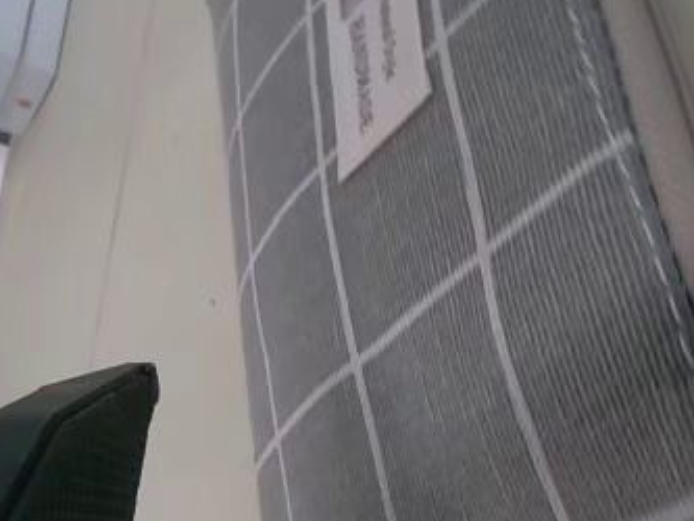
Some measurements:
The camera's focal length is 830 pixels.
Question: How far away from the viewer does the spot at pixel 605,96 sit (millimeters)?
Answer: About 98 mm

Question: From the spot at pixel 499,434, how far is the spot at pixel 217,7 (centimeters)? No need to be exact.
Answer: About 16 cm

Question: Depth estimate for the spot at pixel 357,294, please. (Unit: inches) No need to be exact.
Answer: About 5 in

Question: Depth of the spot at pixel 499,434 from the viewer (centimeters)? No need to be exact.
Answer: About 10 cm

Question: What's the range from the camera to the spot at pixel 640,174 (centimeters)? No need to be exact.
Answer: About 9 cm

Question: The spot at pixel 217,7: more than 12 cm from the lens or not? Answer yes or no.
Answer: Yes

